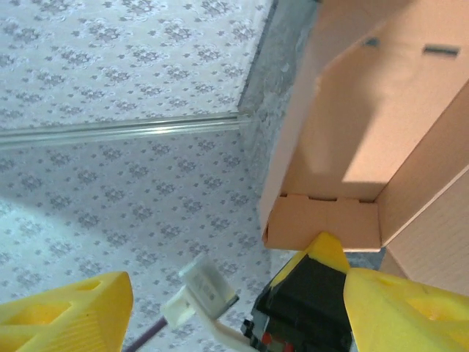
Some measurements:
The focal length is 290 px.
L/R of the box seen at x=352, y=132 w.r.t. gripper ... Right.
